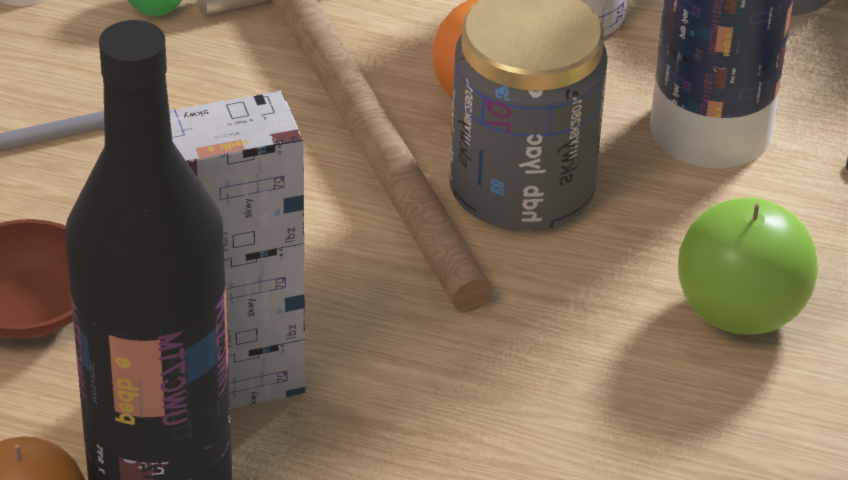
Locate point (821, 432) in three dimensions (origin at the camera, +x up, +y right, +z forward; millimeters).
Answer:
(-105, 218, 1410)

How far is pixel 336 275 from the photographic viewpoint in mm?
1491

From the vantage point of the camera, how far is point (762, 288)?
1416 mm

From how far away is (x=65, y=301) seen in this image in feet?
4.802

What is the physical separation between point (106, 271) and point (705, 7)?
443 mm

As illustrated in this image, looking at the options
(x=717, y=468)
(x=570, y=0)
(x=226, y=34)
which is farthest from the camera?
(x=226, y=34)

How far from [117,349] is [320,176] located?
331 millimetres

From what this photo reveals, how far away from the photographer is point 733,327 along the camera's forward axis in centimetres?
143.6

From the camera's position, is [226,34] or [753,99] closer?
[753,99]

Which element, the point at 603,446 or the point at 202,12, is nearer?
the point at 603,446

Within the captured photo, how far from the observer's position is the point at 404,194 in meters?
1.510

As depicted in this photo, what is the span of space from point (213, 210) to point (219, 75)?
39.6cm

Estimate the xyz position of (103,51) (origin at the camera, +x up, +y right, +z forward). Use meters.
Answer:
(0.085, -0.144, 1.158)

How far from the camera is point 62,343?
144.5cm

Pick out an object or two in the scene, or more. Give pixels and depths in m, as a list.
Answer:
- bottle (148, 285): 1.217 m

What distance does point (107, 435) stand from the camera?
1.296 metres

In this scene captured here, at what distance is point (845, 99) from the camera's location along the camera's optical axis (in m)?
1.621

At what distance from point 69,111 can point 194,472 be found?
0.356 metres
